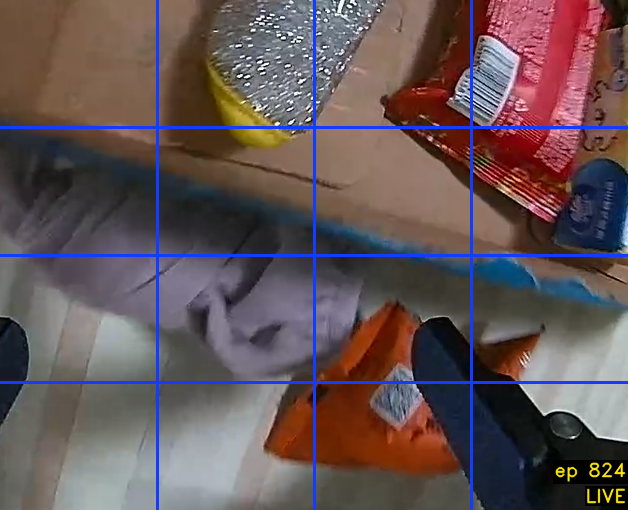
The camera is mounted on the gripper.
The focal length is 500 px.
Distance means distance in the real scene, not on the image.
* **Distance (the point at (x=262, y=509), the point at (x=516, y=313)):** 6.6 in
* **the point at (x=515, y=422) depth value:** 3.2 in
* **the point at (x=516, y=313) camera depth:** 9.9 in
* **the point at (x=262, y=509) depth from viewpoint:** 9.5 in
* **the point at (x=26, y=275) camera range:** 7.4 in
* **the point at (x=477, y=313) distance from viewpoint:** 9.5 in
